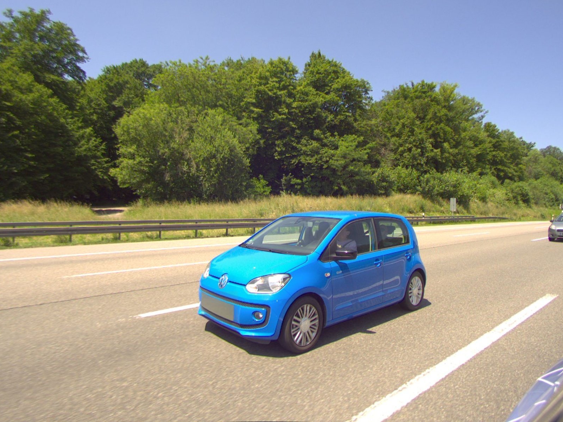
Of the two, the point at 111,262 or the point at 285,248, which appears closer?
the point at 285,248

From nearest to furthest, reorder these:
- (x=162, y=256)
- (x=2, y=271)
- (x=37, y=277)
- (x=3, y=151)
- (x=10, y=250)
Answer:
(x=37, y=277) < (x=2, y=271) < (x=162, y=256) < (x=10, y=250) < (x=3, y=151)

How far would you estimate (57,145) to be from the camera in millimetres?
31305

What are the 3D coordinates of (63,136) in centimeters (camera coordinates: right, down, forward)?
(-2102, -694, 3278)

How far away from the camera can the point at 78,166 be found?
3543 centimetres

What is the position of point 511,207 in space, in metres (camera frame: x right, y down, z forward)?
(40.92, -0.63, 63.86)

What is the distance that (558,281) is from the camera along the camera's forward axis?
7.52 meters

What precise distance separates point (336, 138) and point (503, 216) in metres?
30.5

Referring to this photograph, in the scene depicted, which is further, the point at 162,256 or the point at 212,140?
the point at 212,140

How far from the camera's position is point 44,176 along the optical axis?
29.2 meters

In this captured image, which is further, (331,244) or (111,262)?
(111,262)

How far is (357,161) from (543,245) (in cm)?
3115

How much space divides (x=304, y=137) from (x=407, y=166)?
954 inches

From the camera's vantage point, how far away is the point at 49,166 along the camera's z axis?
96.6ft

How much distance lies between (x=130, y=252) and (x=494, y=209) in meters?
59.7

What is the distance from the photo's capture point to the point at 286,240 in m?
5.36

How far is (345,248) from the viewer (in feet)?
16.6

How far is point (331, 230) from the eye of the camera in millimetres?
5752

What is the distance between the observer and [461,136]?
71.0 metres

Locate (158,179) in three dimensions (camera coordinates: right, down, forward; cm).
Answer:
(-1156, -285, 3242)

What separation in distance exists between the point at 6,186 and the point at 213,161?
16.5 m

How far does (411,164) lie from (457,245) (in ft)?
145

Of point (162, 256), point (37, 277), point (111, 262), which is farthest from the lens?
point (162, 256)
